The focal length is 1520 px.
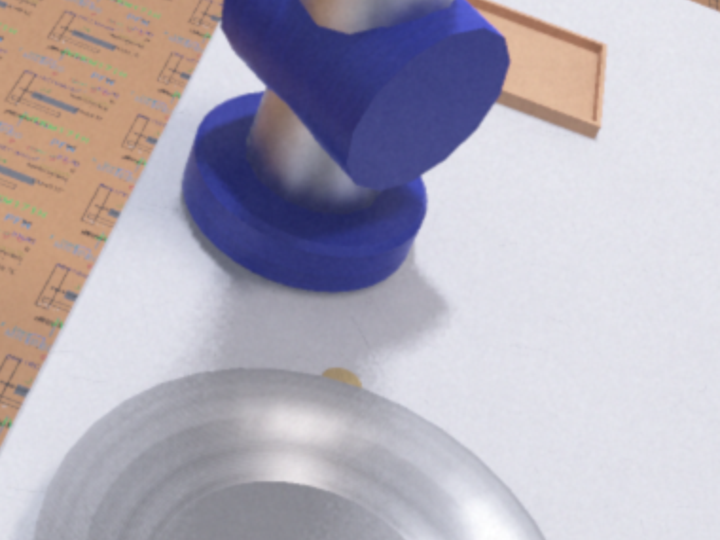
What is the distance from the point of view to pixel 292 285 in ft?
2.652

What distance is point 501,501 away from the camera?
723 millimetres

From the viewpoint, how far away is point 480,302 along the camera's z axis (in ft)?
2.811

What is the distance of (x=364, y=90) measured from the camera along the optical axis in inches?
28.41

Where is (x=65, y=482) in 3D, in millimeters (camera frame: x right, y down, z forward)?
(-126, 91, 647)

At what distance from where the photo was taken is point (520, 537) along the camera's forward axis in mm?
713

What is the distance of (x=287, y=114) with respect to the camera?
78.3 centimetres

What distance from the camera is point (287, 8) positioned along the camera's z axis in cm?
74.9

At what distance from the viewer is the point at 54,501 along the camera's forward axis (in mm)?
637

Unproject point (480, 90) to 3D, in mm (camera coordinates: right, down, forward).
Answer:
(61, -91, 777)

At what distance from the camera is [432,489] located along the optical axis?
2.382ft

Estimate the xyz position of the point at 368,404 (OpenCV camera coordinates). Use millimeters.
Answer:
(4, 65, 740)
